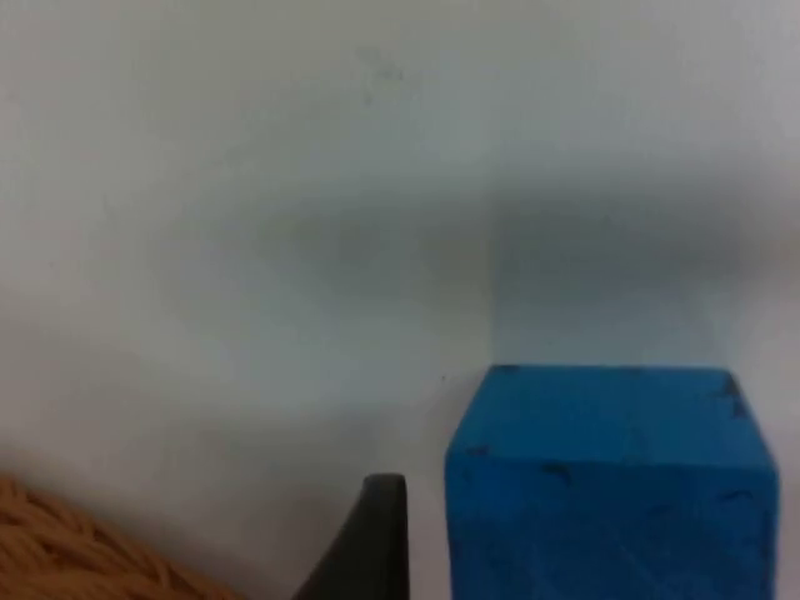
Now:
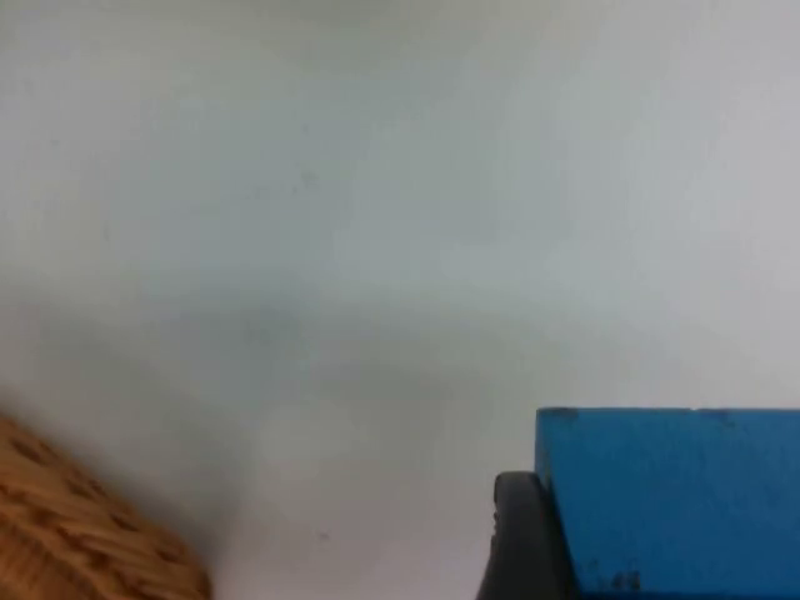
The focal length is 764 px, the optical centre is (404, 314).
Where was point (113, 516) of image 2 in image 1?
out of view
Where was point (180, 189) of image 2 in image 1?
[191, 137]
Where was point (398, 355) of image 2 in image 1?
[596, 328]
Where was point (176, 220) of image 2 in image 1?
[199, 187]
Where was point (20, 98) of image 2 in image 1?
out of view
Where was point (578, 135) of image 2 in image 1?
out of view
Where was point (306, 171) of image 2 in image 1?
[374, 53]
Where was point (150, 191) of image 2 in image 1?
[150, 152]
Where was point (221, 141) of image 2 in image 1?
[229, 41]
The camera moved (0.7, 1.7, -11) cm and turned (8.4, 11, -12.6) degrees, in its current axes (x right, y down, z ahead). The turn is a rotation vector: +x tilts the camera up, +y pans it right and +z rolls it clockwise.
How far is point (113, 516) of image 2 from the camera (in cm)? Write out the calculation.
Match in image 1: out of view, so can't triangulate
Depth: about 25.6 cm
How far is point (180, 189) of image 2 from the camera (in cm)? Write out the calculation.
Match in image 1: (191, 137)
Lens distortion: small
Corrected for the turn = (191, 137) rotated by (-8.4, -11, 12.6) degrees = (66, 183)
Disparity in x = 66 - 180 = -114 px
Pixels from centre = 66 - 404 = -338 px
Depth = (focal length * move right - pixels from centre * move ahead) / disparity = (764 * 0.7 - (-338) * (-11)) / (-114) = (534.8 - 3718) / (-114) = -3183.2 / (-114) = 27.9 cm
